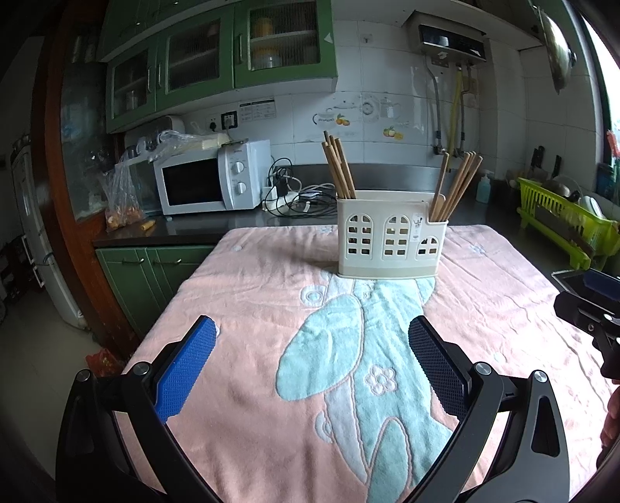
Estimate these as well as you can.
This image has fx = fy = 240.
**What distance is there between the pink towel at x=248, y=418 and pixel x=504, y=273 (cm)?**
52.2 cm.

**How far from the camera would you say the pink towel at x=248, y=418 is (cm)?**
19.5 cm.

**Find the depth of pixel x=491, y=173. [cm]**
87.3 cm.

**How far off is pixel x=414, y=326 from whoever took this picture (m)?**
0.099 m.

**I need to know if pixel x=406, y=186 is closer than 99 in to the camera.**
Yep.

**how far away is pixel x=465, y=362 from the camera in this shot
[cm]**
6.4 cm.

